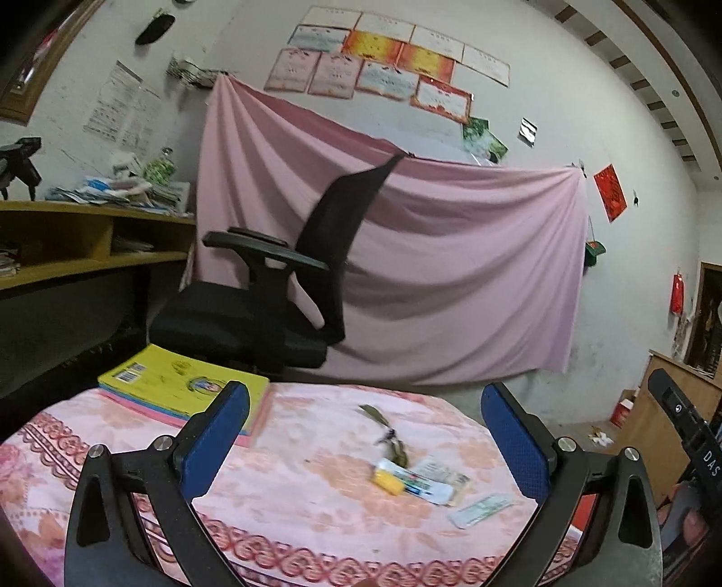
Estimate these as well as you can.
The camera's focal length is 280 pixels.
Is the black office chair seen at x=271, y=298 located more distant from the camera compared to the spot seen at x=451, y=481? True or false? true
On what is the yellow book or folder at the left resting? On a stack of colorful books or folders
How much further away from here is the pink sheet seen at x=451, y=271 than the dry leaf sprig seen at x=388, y=434? Answer in a sentence. With the dry leaf sprig seen at x=388, y=434 set to zero depth, the pink sheet seen at x=451, y=271 sits at 77.7cm.
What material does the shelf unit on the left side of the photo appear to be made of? The shelf unit appears to be made of wood.
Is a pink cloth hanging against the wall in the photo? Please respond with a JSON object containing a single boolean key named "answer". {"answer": true}
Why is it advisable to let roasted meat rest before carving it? Resting allows the juices to redistribute, so that the meat remains moist when it is carved.
What's the range from the camera to the yellow cap seen at x=388, y=482? Answer in a sentence. From the lens, the yellow cap seen at x=388, y=482 is about 22.4cm away.
how far away is the pale green sachet seen at x=481, y=509 from the camera in this shot
Answer in a sentence. The depth of the pale green sachet seen at x=481, y=509 is 20.2cm.
